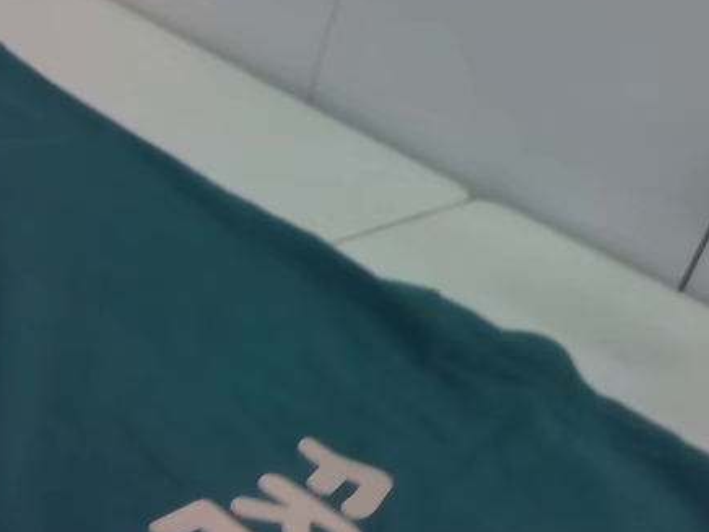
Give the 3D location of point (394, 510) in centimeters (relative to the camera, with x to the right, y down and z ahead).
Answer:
(1.7, 10.5, 42.5)

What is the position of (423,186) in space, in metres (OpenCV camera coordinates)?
(0.058, -0.068, 0.838)

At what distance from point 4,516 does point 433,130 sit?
1.999ft

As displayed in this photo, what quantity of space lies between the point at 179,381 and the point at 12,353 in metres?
0.07

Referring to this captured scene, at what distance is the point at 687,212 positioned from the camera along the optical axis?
2.572 ft

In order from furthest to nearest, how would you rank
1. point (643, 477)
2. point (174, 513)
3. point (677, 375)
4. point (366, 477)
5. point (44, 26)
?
point (44, 26), point (677, 375), point (643, 477), point (366, 477), point (174, 513)

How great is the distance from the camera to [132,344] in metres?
0.48

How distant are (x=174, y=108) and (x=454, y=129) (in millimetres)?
245

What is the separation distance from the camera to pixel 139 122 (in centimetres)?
76.1

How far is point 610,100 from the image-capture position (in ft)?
2.61

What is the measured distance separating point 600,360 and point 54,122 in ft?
1.33

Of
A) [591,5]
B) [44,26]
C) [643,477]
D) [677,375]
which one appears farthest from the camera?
[44,26]

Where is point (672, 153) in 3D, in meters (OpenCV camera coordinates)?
(0.247, -0.087, 0.780)

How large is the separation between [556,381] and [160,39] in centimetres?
59.0

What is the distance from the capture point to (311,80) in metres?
0.95

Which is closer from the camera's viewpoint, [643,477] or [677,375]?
[643,477]

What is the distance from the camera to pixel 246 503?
1.311ft

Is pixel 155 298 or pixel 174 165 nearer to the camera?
pixel 155 298

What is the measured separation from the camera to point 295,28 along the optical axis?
94.8 centimetres

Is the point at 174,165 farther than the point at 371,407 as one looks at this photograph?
Yes

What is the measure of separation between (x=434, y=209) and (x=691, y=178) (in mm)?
198

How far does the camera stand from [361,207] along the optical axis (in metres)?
0.75

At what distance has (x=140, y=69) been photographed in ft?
2.89
